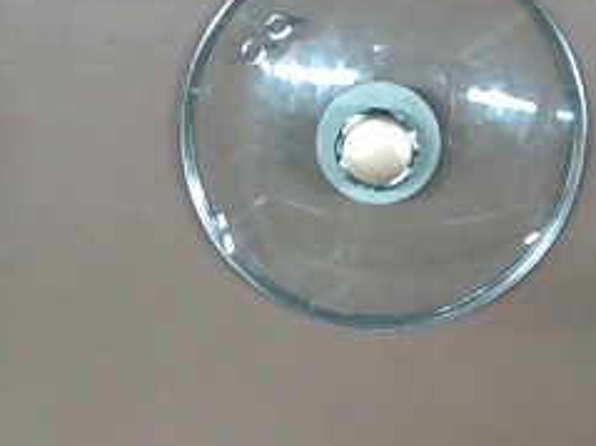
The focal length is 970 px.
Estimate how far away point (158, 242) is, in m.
0.600
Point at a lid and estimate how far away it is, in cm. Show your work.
Pixel: (382, 108)
Edge pixels: (183, 130), (584, 130)
Span in pixels = 584 - 183 = 401 px
Real span ≈ 24.1 cm
Distance = focal length × real span / span in pixels = 970 × 24.1 / 401 = 58.3 cm
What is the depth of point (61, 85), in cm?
58.8
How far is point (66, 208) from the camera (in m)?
0.599
